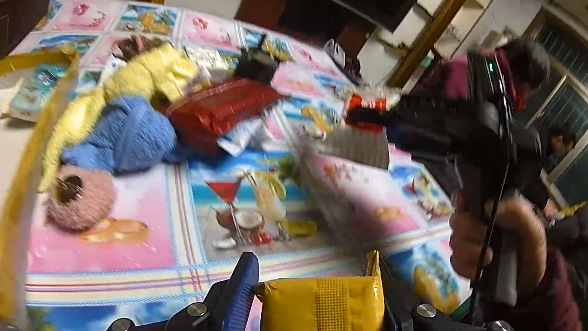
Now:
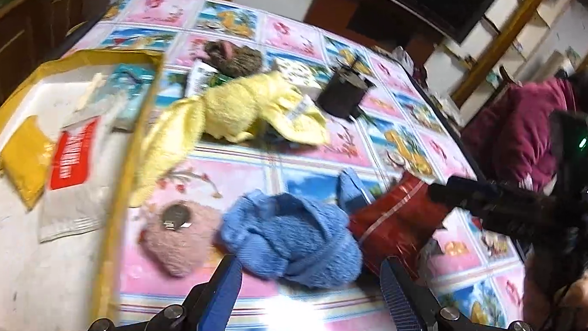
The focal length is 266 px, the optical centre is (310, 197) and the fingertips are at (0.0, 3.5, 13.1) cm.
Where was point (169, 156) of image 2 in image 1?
[70, 137]
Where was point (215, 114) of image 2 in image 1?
[112, 93]
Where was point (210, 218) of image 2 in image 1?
[100, 184]
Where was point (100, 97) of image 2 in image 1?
[20, 96]
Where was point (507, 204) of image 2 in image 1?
[415, 119]
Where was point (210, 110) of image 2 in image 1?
[108, 91]
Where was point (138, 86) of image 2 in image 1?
[53, 82]
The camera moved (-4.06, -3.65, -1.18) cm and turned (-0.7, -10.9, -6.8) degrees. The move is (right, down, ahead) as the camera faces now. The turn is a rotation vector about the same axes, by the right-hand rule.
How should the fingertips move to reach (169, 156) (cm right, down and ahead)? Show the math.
In image 1: (70, 137)
Lens distortion: too large to triangulate
Depth by eye ≈ 19.2 cm
Right of the camera ≈ -11.4 cm
Down from the camera ≈ -3.3 cm
Offset = (right, down, depth) - fingertips = (-11.4, -3.3, 19.2) - (0.0, 3.5, 13.1) = (-11.4, -6.8, 6.1) cm
If I closed now, would that point be between the fingertips? no
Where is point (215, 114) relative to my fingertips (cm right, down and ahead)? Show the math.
In image 1: (112, 93)
Lens distortion: too large to triangulate
Depth by eye ≈ 21.8 cm
Right of the camera ≈ -8.4 cm
Down from the camera ≈ -7.3 cm
Offset = (right, down, depth) - fingertips = (-8.4, -7.3, 21.8) - (0.0, 3.5, 13.1) = (-8.4, -10.8, 8.7) cm
If I closed now, would that point be between the fingertips? no
